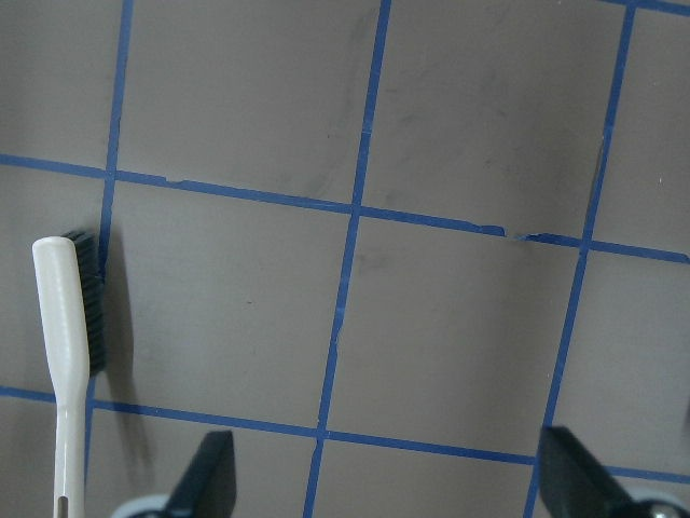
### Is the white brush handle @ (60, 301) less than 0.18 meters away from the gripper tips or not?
no

